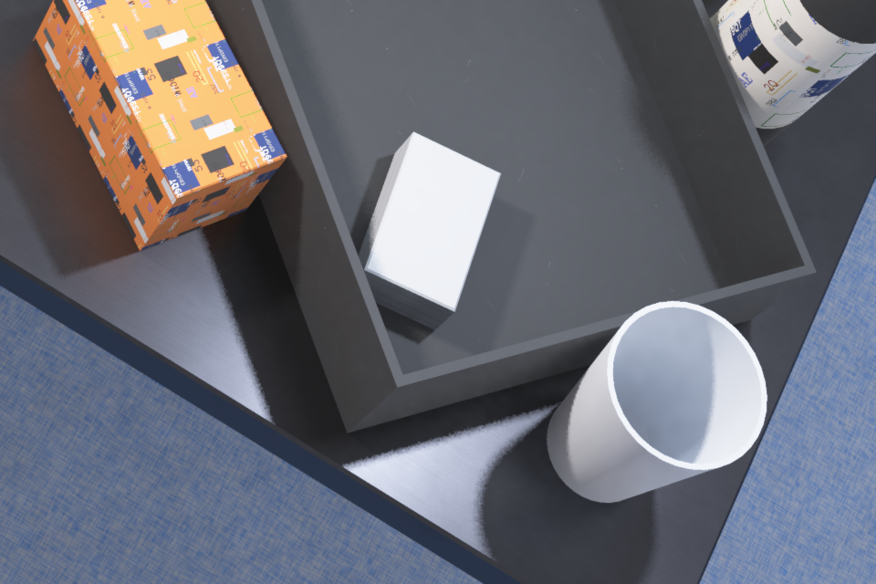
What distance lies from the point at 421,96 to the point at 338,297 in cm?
16.4

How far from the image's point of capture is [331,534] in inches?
81.95

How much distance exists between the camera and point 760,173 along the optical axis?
4.440 feet

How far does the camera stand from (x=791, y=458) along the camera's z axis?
7.464 feet

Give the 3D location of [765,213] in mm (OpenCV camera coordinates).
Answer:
(180, -43, 1358)

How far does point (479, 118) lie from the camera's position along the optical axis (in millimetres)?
1380

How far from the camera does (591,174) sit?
1.39 metres

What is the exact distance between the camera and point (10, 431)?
2010 mm

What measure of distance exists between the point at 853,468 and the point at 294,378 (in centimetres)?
111.7

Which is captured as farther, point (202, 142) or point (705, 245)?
point (705, 245)

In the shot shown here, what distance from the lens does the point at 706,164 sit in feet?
4.58

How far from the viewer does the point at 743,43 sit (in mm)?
1354

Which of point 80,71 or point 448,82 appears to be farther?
point 448,82

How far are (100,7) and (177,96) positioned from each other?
0.193ft

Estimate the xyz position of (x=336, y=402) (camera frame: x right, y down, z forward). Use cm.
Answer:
(-5.3, 5.8, 128.9)

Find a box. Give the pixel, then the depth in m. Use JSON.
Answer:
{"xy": [160, 110], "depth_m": 1.229}

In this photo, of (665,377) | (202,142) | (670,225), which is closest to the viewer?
(202,142)

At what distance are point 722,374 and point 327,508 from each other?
0.85m
